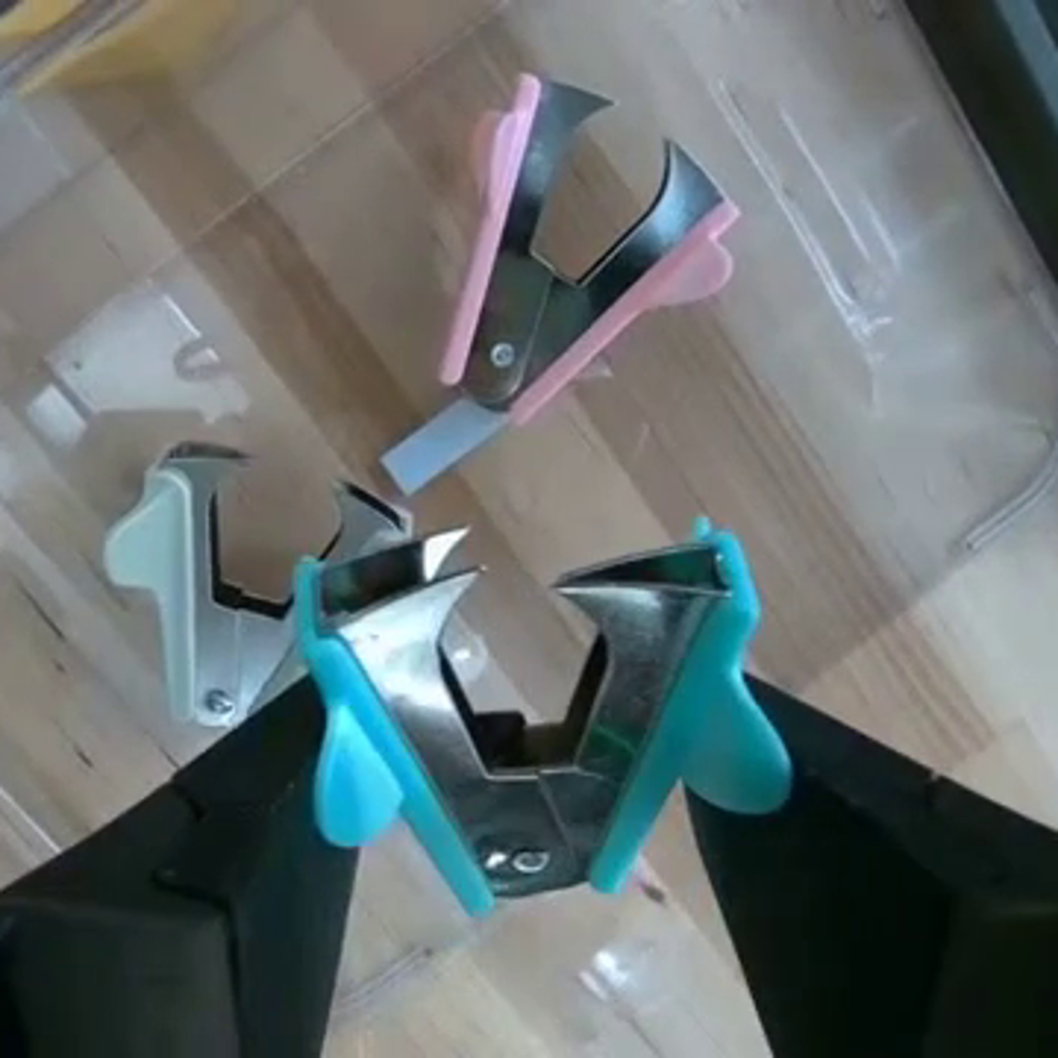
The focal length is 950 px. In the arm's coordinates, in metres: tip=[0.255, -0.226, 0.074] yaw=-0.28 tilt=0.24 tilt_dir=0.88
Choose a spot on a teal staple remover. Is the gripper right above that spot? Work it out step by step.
Teal staple remover: at (527, 797)
Where the gripper would land: (533, 689)
Offset right in the image ~ -0.003 m
Offset up in the image ~ -0.006 m
Image right, in the arm's axes = (cos(yaw), sin(yaw)) = (cos(-0.28), sin(-0.28)) = (0.961, -0.276)
Image up, in the arm's axes = (-sin(yaw), cos(yaw)) = (0.276, 0.961)
Move = offset right * image right + offset up * image up = -0.003 * (0.961, -0.276) + (-0.006) * (0.276, 0.961) = (-0.005, -0.005) m
Goal = tip + move = (0.255, -0.226) + (-0.005, -0.005) = (0.250, -0.231) m
Length of the move = sqrt((-0.005)**2 + (-0.005)**2) = 0.007 m
Lined up (within 0.02 m)? 0.007 < 0.02, so yes
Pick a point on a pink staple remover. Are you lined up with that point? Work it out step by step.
Pink staple remover: at (539, 321)
Where the gripper would land: (533, 689)
Offset right in the image ~ 0.014 m
Offset up in the image ~ 0.047 m
Image right, in the arm's axes = (cos(yaw), sin(yaw)) = (cos(-0.28), sin(-0.28)) = (0.961, -0.276)
Image up, in the arm's axes = (-sin(yaw), cos(yaw)) = (0.276, 0.961)
Move = offset right * image right + offset up * image up = 0.014 * (0.961, -0.276) + 0.047 * (0.276, 0.961) = (0.026, 0.041) m
Goal = tip + move = (0.255, -0.226) + (0.026, 0.041) = (0.281, -0.185) m
Length of the move = sqrt(0.026**2 + 0.041**2) = 0.049 m
Lined up (within 0.02 m)? 0.049 >= 0.02, so no
